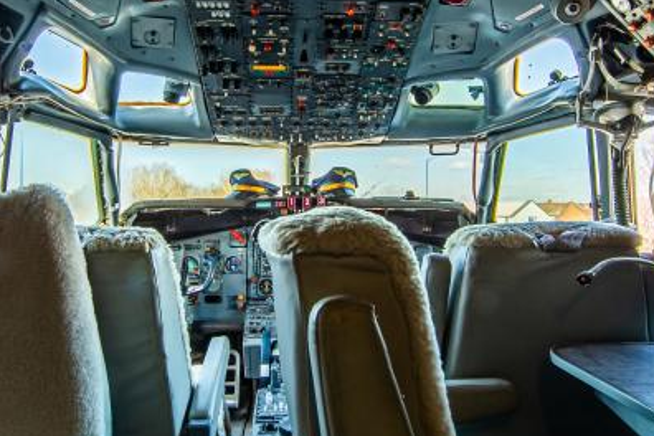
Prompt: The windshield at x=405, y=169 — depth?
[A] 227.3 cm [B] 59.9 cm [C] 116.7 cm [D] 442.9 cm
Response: [A]

